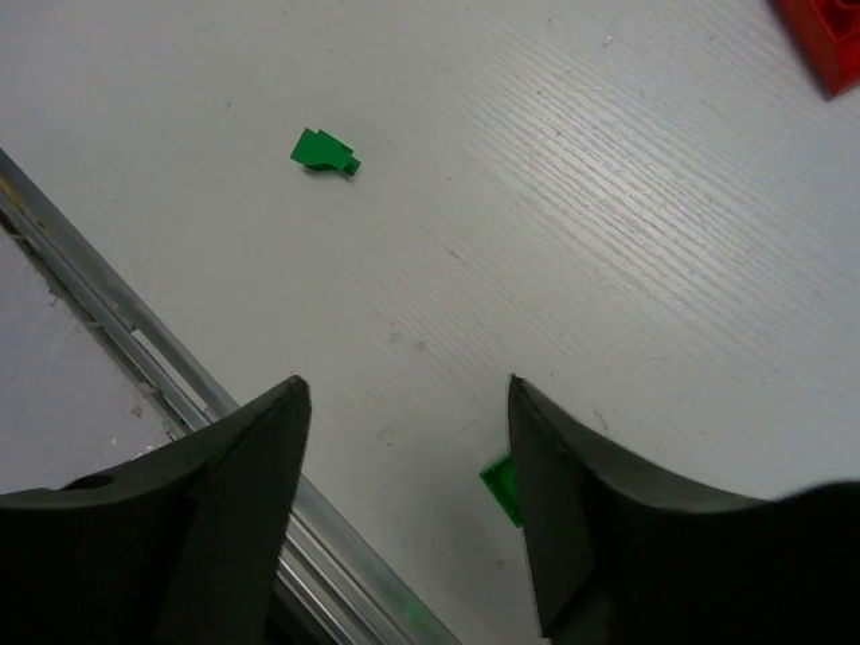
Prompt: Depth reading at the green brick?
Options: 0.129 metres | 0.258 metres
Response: 0.258 metres

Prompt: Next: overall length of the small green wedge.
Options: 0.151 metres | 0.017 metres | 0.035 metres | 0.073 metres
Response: 0.035 metres

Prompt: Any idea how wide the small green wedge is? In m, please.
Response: 0.020 metres

